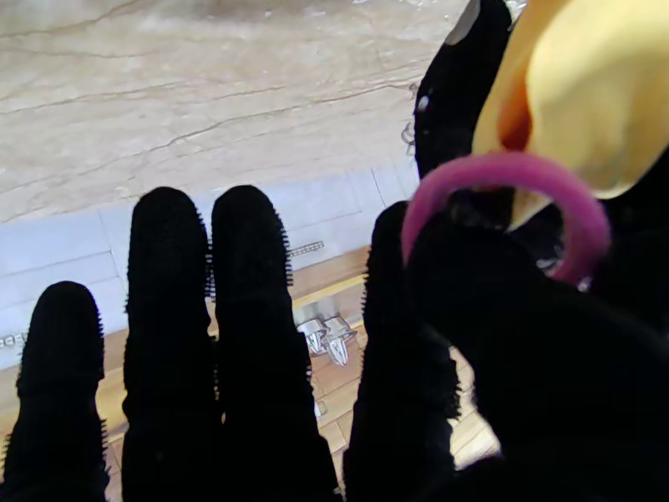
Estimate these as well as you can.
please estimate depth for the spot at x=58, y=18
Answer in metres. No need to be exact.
0.14
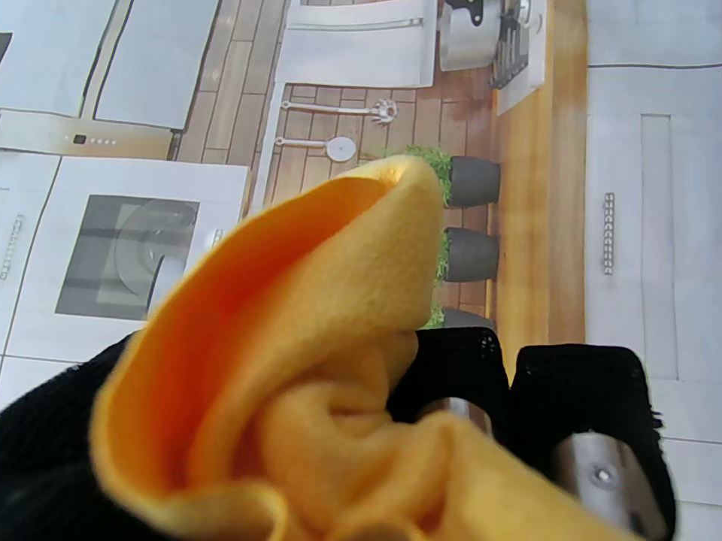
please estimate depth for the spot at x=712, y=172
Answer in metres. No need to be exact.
0.37
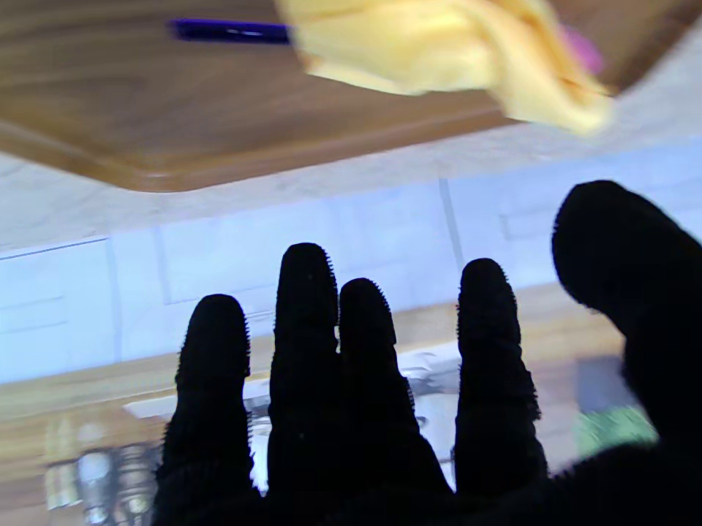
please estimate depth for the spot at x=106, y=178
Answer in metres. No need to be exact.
0.24
